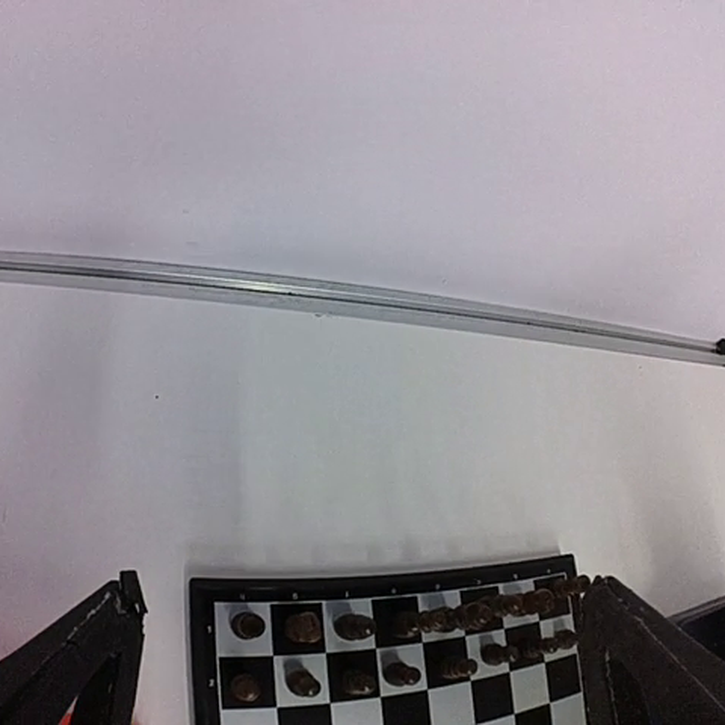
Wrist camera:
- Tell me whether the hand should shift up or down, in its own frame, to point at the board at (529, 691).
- Down
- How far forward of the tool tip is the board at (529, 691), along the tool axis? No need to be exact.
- 0.10 metres
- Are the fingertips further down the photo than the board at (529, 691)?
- No
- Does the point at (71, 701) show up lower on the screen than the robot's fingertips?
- Yes
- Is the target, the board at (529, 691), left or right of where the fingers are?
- Right
